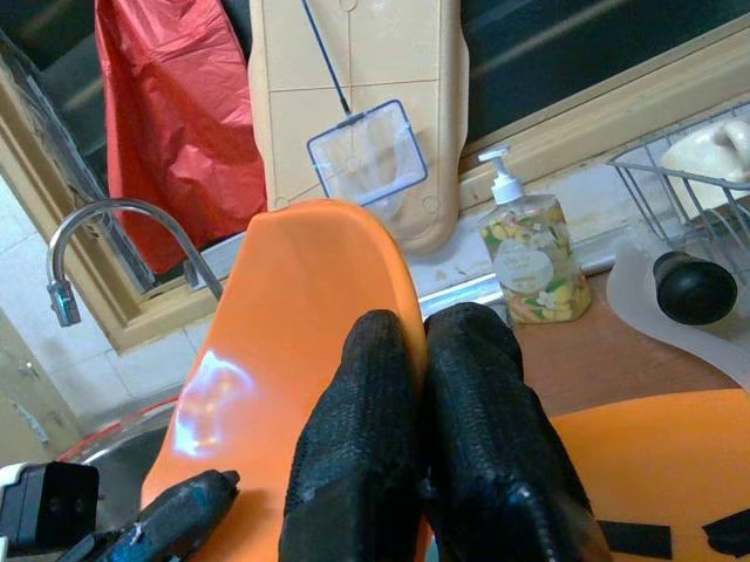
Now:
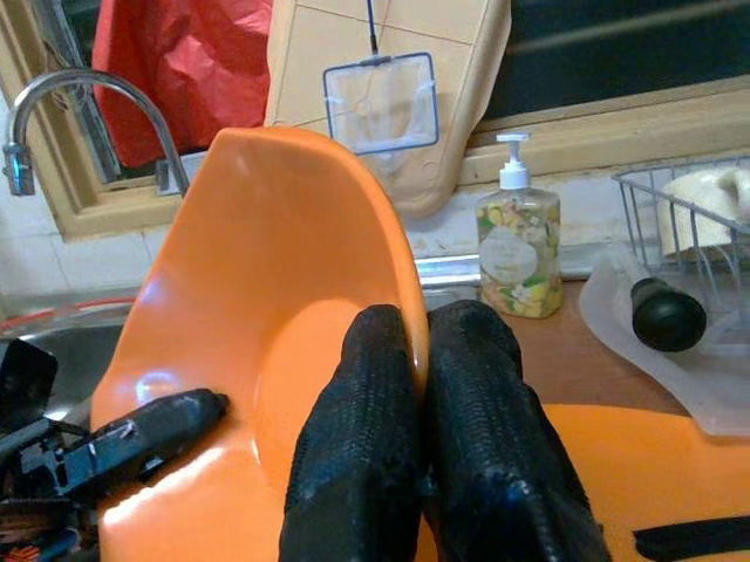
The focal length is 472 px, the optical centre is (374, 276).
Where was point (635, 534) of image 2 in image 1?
[705, 529]
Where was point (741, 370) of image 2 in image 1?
out of view
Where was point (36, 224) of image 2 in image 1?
[92, 345]
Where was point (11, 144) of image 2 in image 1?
[53, 283]
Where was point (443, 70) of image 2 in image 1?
[416, 110]
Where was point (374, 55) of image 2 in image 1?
[348, 115]
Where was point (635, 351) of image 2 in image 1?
[671, 331]
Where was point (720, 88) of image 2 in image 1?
[692, 48]
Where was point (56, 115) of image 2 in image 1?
[90, 244]
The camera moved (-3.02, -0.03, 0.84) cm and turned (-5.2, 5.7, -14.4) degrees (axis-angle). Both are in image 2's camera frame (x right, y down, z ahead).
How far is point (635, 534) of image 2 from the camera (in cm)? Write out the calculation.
Match in image 1: (705, 529)
Lens distortion: small
Corrected for the turn = (705, 529) rotated by (5.2, -5.7, 14.4) degrees = (567, 525)
Parallax in x = 567 − 635 = -68 px
Pixels from centre = 567 − 374 = 193 px
Depth = (focal length × move right − pixels from centre × move ahead) / parallax = (472 × (-3.02) − 193 × 0.84) / (-68) = (-1425.44 − 162.12) / (-68) = -1587.56 / (-68) = 23.3 cm
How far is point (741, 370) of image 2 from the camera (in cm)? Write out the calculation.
Match in image 1: out of view, so can't triangulate
Depth ≈ 31.5 cm
